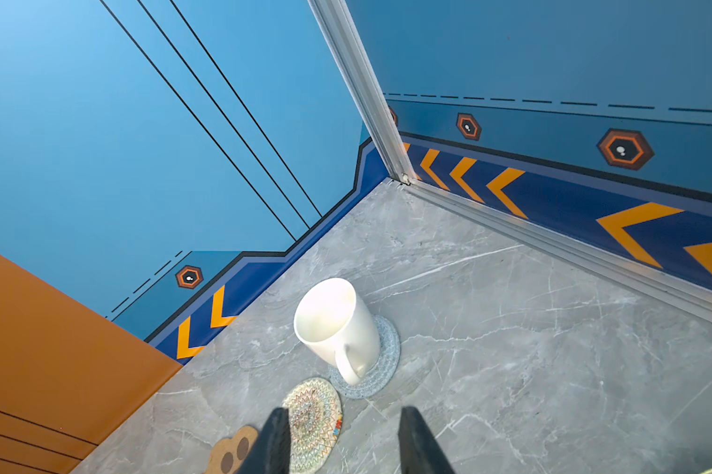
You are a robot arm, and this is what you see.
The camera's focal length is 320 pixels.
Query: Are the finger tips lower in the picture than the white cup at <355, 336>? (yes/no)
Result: Yes.
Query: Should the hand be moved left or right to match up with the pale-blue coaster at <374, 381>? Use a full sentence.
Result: The pale-blue coaster at <374, 381> is positioned to the gripper's right.
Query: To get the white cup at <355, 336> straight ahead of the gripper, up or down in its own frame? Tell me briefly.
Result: Go down.
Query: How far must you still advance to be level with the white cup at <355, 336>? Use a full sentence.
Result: The forward distance from the fingertips along the gripper's pointing direction to the white cup at <355, 336> is 20.4 cm.
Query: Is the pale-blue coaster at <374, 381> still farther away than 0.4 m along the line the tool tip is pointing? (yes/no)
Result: No
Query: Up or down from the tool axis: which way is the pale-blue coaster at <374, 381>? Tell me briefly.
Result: The gripper should go down.
